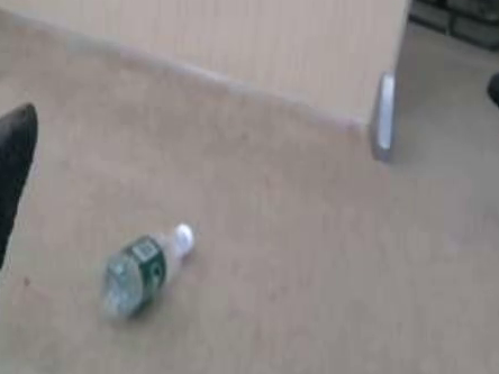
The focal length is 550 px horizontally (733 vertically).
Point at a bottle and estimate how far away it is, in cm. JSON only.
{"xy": [139, 271], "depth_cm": 66.9}
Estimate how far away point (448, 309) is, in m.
0.831
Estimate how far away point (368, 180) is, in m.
1.113
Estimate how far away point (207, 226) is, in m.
0.883
